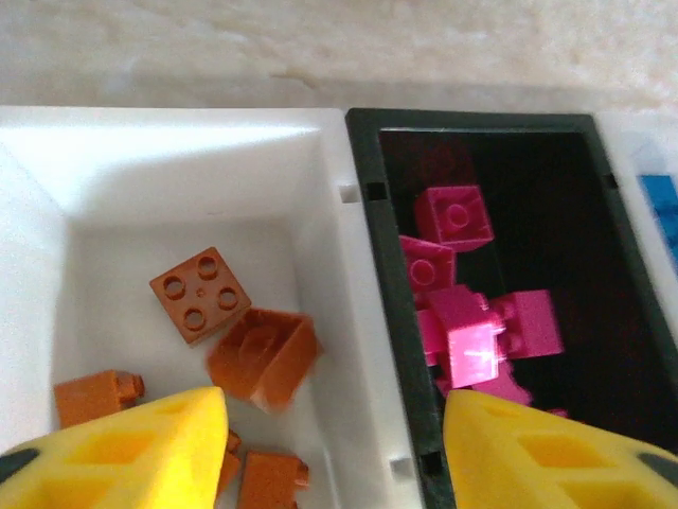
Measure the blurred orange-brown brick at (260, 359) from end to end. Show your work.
Real span ≈ 3.6 cm
Edges: (236, 398), (290, 313)
Span in pixels = √((290 - 236)² + (398 - 313)²) = 101 px
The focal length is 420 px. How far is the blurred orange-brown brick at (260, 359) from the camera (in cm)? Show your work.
Depth = focal length × real span / span in pixels = 420 × 3.6 / 101 = 15.0 cm
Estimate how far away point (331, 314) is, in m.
0.160
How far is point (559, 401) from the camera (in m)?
0.208
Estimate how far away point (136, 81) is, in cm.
22.2
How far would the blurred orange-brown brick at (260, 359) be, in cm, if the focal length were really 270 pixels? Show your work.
Depth = focal length × real span / span in pixels = 270 × 3.6 / 101 = 9.6 cm
